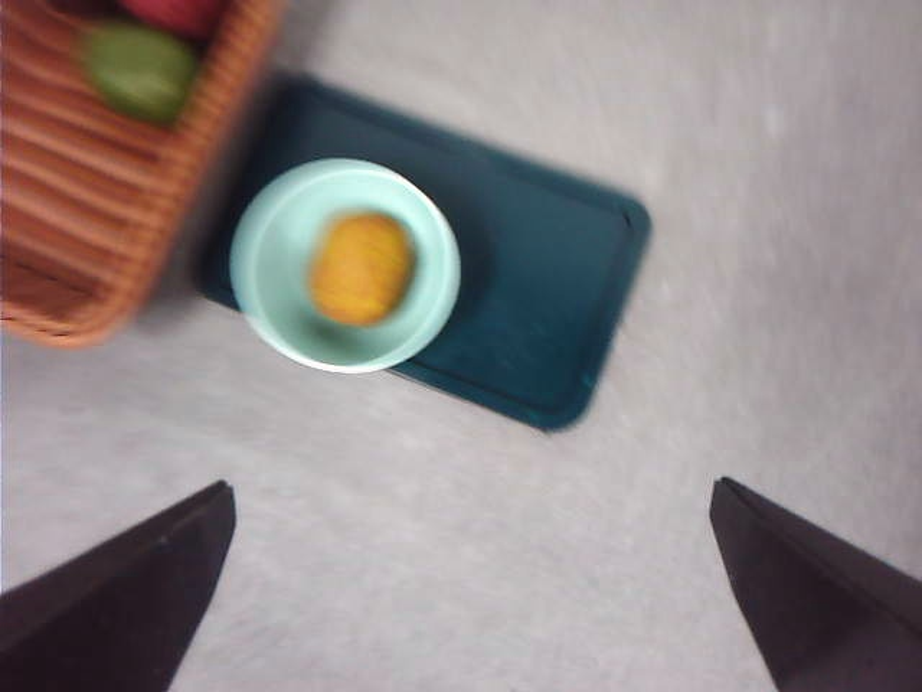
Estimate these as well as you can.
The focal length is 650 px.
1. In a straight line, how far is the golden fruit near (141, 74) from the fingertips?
Around 0.375 m to the golden fruit near (141, 74).
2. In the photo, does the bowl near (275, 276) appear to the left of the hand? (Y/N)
Y
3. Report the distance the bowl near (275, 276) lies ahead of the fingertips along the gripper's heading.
Looks like 0.267 m.
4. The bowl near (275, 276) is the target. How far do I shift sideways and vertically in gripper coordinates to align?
It's 0.116 m left and 0.029 m down in the gripper's frame.
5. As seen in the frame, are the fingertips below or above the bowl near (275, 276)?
In the frame, the fingertips are below the bowl near (275, 276).
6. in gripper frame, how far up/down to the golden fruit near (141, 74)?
It's 0.081 m up in the gripper's frame.
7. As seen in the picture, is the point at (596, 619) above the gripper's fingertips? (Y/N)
N.
